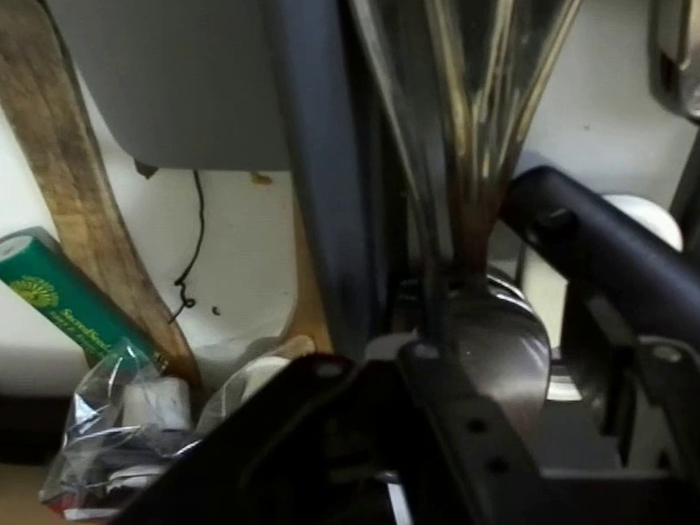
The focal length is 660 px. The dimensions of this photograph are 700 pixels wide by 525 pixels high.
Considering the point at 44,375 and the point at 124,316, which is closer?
the point at 124,316

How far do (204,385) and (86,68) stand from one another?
0.169 metres

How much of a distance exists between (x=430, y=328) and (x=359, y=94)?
0.187 ft

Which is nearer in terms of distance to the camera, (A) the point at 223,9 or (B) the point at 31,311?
(A) the point at 223,9

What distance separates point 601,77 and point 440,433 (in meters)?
0.115

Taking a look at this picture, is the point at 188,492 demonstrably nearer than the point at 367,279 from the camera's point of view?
Yes

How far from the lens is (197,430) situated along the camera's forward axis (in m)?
0.257

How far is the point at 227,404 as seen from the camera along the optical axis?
10.34 inches

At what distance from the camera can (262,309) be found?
26.6 cm

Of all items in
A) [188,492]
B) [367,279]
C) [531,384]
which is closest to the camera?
[188,492]

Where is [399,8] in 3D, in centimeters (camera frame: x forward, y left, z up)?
(14.8, -1.1, 5.7)

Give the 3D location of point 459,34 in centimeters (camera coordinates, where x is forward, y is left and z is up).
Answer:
(14.5, -2.4, 5.1)

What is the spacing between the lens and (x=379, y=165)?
0.179 meters

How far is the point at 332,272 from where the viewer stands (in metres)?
0.171

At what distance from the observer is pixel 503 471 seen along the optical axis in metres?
0.086

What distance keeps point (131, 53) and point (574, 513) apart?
14.7 centimetres

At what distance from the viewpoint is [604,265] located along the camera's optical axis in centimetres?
18.2

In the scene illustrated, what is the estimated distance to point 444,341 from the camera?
0.442 feet

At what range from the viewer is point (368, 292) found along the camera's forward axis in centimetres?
19.2

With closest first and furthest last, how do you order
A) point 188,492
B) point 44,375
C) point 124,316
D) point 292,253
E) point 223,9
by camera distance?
point 188,492
point 223,9
point 292,253
point 124,316
point 44,375

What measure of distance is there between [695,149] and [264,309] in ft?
0.539

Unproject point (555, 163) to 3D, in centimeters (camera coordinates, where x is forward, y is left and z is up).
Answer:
(18.9, -6.0, 2.9)

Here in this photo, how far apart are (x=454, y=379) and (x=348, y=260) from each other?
2.61 inches
